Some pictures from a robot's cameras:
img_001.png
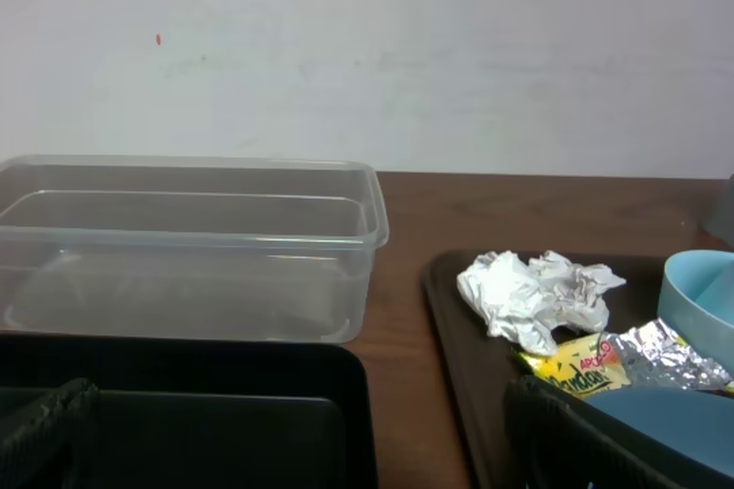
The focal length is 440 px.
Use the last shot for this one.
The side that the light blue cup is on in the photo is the right.
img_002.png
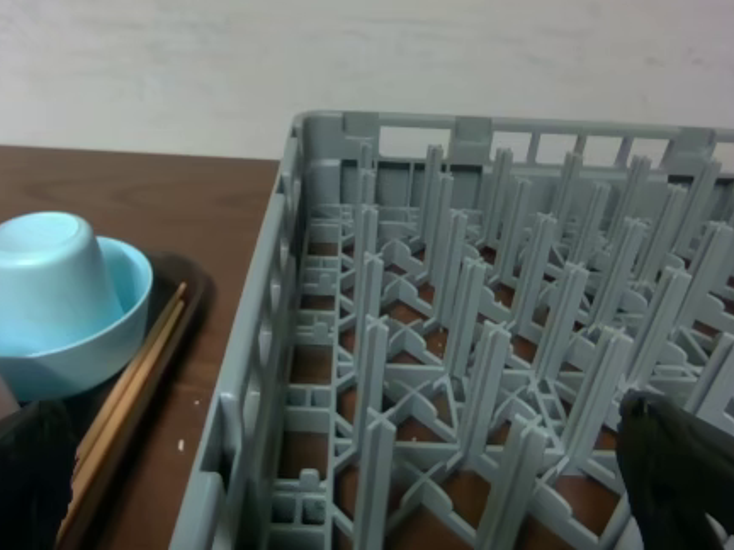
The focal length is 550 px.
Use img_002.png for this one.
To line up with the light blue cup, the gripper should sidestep left.
